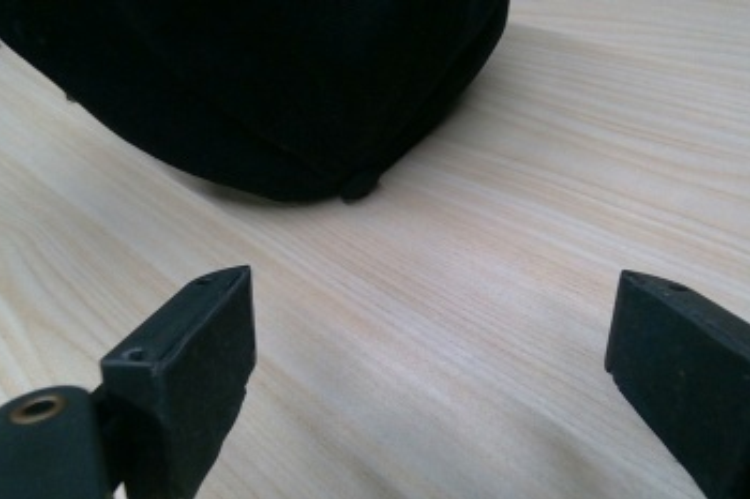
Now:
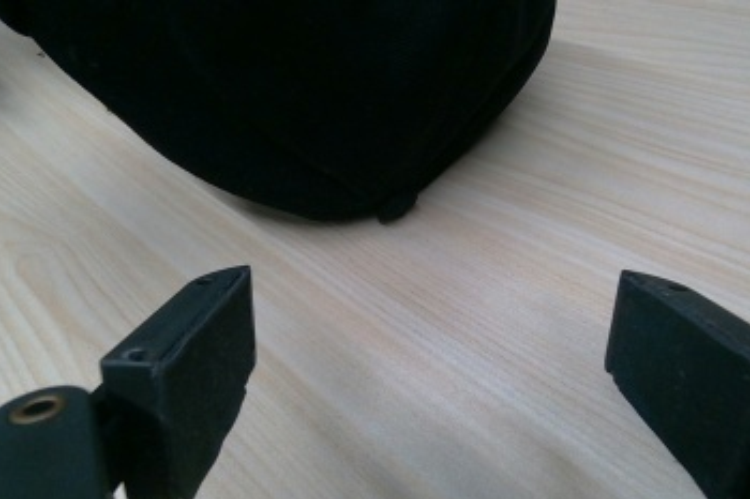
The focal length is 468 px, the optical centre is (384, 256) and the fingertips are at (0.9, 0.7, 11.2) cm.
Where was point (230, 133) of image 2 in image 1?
[185, 111]
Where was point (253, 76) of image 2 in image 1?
[206, 49]
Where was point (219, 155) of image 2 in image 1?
[175, 134]
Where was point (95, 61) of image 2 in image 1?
[42, 36]
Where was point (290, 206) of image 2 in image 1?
[251, 186]
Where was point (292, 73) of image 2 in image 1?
[245, 47]
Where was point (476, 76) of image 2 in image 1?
[431, 52]
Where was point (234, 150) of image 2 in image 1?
[190, 129]
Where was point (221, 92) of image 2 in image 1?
[173, 68]
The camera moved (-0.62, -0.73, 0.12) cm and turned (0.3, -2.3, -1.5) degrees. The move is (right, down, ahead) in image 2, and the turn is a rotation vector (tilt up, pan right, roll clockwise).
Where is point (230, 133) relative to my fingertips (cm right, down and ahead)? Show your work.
Match in image 1: (185, 111)
Lens distortion: small
Without the rotation = (185, 111) rotated by (-0.3, 2.3, 1.5) degrees = (211, 111)
Disparity in y = 111 - 133 = -22 px
Pixels from centre = 111 - 256 = -145 px
Depth = (focal length * move down - pixels from centre * move ahead) / disparity = (468 * (-0.73) - (-145) * 0.12) / (-22) = (-341.64 - (-17.4)) / (-22) = -324.24 / (-22) = 14.7 cm
Right of the camera = (x - centre x) * depth / focal length = (230 - 384) * 14.7 / 468 = -4.8 cm
Down from the camera = (y - centre y) * depth / focal length = (133 - 256) * 14.7 / 468 = -3.9 cm
Offset = (right, down, depth) - fingertips = (-4.8, -3.9, 14.7) - (0.9, 0.7, 11.2) = (-5.7, -4.6, 3.5) cm
Between the fingers? no
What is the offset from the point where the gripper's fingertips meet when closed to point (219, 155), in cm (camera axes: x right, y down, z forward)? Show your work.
Match in image 1: (175, 134)
Lens distortion: small
Without the rotation = (175, 134) rotated by (-0.3, 2.3, 1.5) degrees = (201, 134)
Disparity in y = 134 - 155 = -21 px
Pixels from centre = 134 - 256 = -122 px
Depth = (focal length * move down - pixels from centre * move ahead) / disparity = (468 * (-0.73) - (-122) * 0.12) / (-21) = (-341.64 - (-14.64)) / (-21) = -327 / (-21) = 15.6 cm
Right of the camera = (x - centre x) * depth / focal length = (219 - 384) * 15.6 / 468 = -5.5 cm
Down from the camera = (y - centre y) * depth / focal length = (155 - 256) * 15.6 / 468 = -3.4 cm
Offset = (right, down, depth) - fingertips = (-5.5, -3.4, 15.6) - (0.9, 0.7, 11.2) = (-6.4, -4.1, 4.4) cm
Between the fingers? no
